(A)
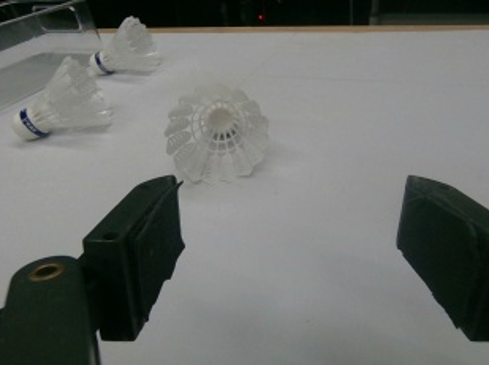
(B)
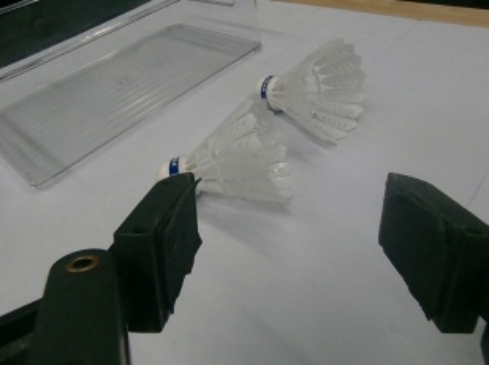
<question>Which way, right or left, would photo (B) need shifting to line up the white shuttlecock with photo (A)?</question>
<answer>Left.</answer>
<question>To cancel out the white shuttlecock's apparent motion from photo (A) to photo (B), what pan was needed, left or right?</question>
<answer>Right.</answer>
